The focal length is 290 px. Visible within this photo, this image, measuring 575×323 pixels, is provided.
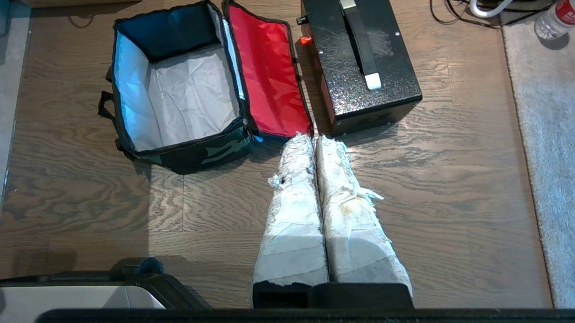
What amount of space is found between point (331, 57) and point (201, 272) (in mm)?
496

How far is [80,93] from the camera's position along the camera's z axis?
0.678 meters

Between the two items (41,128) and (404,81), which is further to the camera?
(41,128)

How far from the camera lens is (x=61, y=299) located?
370mm

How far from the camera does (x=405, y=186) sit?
0.599m

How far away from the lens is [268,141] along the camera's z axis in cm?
63.4

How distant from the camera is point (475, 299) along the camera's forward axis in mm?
557

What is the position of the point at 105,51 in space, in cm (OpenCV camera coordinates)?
(-44.2, -27.1, 69.5)

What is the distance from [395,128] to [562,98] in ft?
1.224

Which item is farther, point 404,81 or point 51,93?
point 51,93

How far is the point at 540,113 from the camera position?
24.14 inches

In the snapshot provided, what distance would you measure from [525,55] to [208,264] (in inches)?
32.71

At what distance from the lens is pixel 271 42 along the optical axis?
0.650 meters

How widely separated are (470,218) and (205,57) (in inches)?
26.72

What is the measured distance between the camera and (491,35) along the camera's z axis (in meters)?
0.648

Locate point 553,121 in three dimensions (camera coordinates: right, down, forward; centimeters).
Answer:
(57.7, -8.7, 61.1)

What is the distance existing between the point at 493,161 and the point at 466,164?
57mm

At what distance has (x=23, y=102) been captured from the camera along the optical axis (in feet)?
2.237

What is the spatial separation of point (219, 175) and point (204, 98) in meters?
0.180

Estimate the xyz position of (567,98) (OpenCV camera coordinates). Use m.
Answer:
(0.615, -0.139, 0.618)
